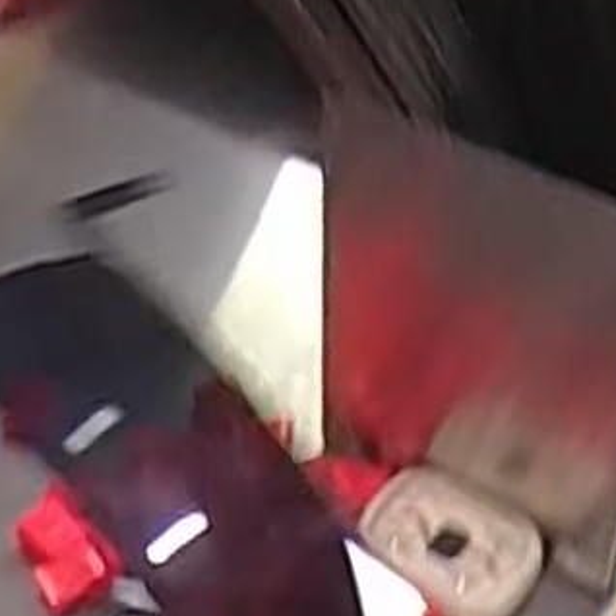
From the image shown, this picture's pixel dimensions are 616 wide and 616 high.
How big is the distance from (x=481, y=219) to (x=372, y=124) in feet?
0.197

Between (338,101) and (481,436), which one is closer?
(338,101)

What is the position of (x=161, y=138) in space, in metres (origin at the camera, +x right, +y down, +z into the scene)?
(-0.085, -0.098, 0.907)

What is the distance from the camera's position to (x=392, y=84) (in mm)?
582

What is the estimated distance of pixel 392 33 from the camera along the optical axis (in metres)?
0.568

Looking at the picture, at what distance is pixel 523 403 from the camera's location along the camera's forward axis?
690mm

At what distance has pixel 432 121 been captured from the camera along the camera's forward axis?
594mm

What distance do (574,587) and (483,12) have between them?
9.91 inches

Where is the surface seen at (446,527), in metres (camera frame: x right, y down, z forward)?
(0.060, 0.095, 0.677)

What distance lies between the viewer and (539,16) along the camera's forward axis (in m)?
0.592

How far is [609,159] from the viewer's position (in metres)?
0.595

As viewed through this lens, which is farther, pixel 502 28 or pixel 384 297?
pixel 384 297

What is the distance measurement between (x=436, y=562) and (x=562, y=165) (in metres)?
0.184

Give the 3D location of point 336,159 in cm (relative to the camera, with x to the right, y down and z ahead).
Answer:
(1.2, -6.2, 65.3)

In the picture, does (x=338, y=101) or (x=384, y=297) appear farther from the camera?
(x=384, y=297)

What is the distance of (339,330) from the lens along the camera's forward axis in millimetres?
751

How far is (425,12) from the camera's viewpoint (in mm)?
570

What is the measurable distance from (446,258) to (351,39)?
14.6 centimetres

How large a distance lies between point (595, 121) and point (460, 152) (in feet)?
0.178

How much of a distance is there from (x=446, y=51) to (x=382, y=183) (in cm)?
9.8

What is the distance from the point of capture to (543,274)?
25.80 inches
